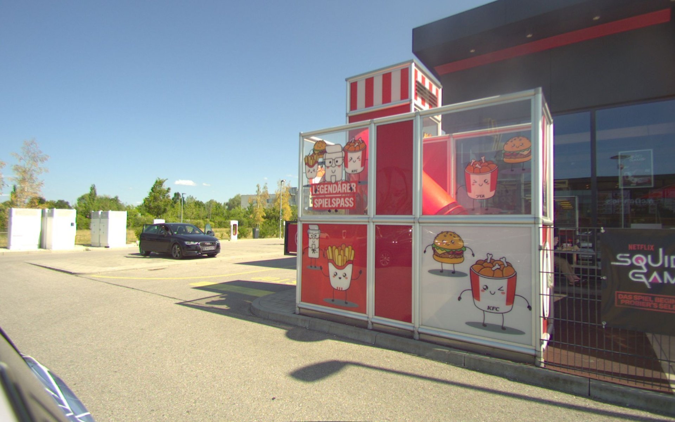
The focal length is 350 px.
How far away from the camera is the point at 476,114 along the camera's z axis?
12.5 feet

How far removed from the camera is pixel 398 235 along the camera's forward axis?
4114 millimetres

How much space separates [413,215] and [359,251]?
0.81 meters

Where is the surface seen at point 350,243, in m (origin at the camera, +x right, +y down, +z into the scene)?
(0.24, 0.42, 4.52)

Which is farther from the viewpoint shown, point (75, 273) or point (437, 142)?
point (75, 273)

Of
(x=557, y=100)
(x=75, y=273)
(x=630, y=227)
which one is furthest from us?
(x=75, y=273)

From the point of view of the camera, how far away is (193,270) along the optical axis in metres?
10.5

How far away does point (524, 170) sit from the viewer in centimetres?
441

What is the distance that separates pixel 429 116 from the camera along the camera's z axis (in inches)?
156

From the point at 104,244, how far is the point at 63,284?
1606 cm

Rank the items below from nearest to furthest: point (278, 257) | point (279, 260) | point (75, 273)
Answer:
1. point (75, 273)
2. point (279, 260)
3. point (278, 257)

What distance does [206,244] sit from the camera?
14024 mm

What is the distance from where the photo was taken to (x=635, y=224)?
2.83 m

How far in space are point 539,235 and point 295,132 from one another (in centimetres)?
316

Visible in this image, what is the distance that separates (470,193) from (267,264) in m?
8.59

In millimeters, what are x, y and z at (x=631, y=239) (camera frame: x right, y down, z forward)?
(2387, 228, 2799)

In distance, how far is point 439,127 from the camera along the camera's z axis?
159 inches

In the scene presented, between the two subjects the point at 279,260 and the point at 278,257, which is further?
the point at 278,257

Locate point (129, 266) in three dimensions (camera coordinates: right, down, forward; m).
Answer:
(-6.36, 1.74, 11.02)

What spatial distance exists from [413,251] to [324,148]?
6.06 ft

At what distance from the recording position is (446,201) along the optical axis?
13.1ft

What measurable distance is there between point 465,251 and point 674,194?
42.4 ft

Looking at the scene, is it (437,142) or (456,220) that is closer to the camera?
(456,220)
